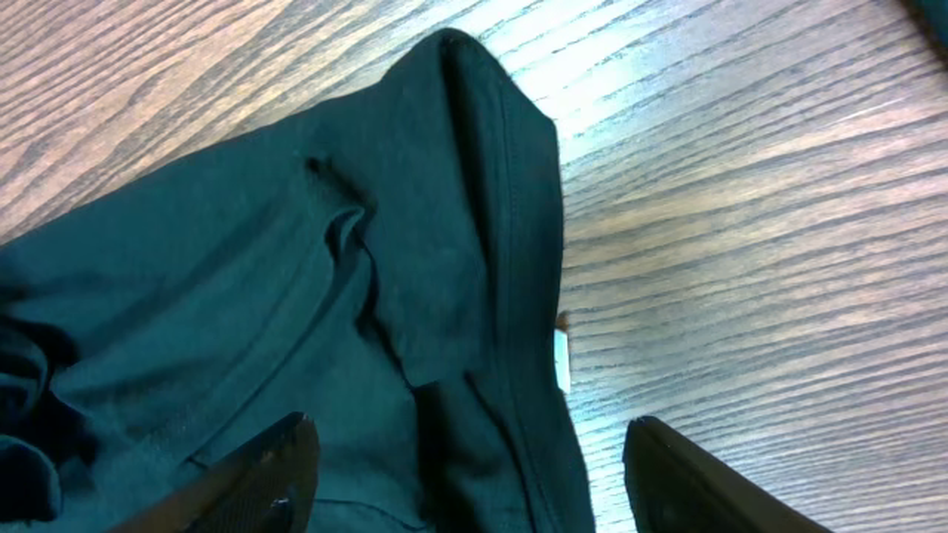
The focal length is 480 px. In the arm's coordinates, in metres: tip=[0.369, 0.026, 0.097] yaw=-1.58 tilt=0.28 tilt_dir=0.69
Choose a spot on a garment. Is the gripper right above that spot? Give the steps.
Garment: at (314, 274)
Going straight down, the gripper lands at: (514, 304)
Gap right in the picture ≈ -0.078 m
Gap up in the picture ≈ 0.010 m
Picture right, in the arm's axes = (cos(yaw), sin(yaw)) = (cos(-1.58), sin(-1.58)) = (-0.009, -1.000)
Picture up, in the arm's axes = (-sin(yaw), cos(yaw)) = (1.000, -0.009)
Move = gap right × picture right + gap up × picture up = -0.078 × (-0.009, -1.000) + 0.010 × (1.000, -0.009) = (0.011, 0.078) m
Target = tip + move = (0.369, 0.026) + (0.011, 0.078) = (0.380, 0.104) m
Length of the move = √(0.011² + 0.078²) = 0.079 m
Lined up (within 0.02 m)? 0.079 ≥ 0.02, so no
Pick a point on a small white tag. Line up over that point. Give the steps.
Small white tag: at (560, 341)
Going straight down, the gripper lands at: (514, 304)
Gap right in the picture ≈ 0.018 m
Gap up in the picture ≈ -0.017 m
Picture right, in the arm's axes = (cos(yaw), sin(yaw)) = (cos(-1.58), sin(-1.58)) = (-0.009, -1.000)
Picture up, in the arm's axes = (-sin(yaw), cos(yaw)) = (1.000, -0.009)
Move = gap right × picture right + gap up × picture up = 0.018 × (-0.009, -1.000) + (-0.017) × (1.000, -0.009) = (-0.017, -0.018) m
Target = tip + move = (0.369, 0.026) + (-0.017, -0.018) = (0.352, 0.008) m
Length of the move = √((-0.017)² + (-0.018)²) = 0.025 m
Lined up to begin with (within 0.02 m)? 0.025 ≥ 0.02, so no
